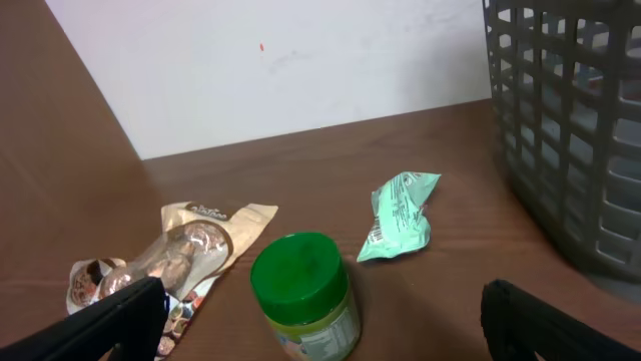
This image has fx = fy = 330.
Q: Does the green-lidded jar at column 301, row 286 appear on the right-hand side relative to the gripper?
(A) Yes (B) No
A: B
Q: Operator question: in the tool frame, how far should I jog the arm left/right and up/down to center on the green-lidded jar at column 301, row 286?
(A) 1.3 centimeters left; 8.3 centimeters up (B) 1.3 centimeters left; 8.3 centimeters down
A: B
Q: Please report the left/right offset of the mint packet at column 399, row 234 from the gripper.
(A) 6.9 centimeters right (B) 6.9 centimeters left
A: A
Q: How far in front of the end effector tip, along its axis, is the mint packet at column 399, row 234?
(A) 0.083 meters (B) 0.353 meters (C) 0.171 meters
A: C
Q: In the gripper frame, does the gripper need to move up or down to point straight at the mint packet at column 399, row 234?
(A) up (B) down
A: B
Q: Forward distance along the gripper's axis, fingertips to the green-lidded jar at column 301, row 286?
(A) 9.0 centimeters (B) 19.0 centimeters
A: A
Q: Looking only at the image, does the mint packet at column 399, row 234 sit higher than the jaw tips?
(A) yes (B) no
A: A
